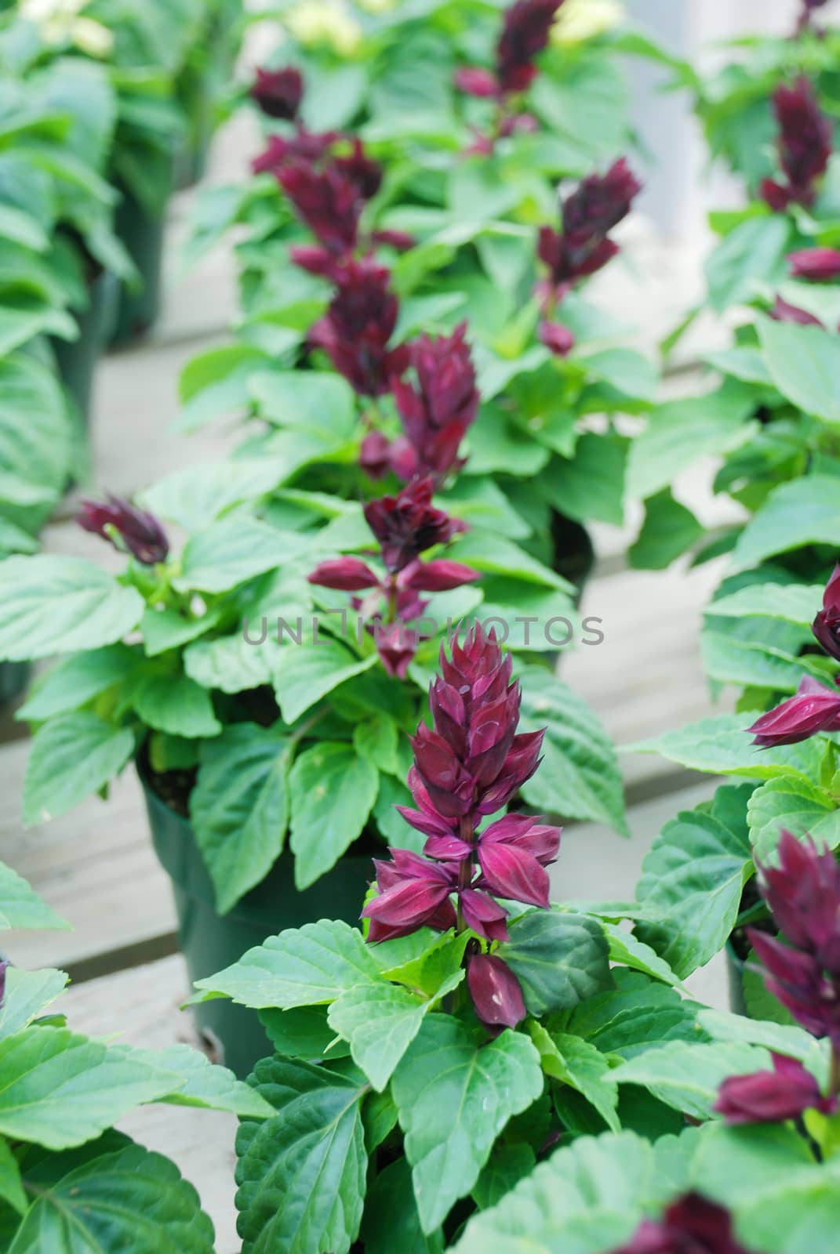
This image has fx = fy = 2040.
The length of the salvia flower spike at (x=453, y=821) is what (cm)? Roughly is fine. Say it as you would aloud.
Ten centimetres.

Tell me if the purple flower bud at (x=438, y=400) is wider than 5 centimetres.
No.

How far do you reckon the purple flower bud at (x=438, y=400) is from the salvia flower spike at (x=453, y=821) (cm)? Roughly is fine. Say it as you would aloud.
Twenty centimetres.

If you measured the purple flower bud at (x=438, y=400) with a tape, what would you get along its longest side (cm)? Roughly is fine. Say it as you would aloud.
Five centimetres.

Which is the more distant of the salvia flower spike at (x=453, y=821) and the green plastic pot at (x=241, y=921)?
The green plastic pot.

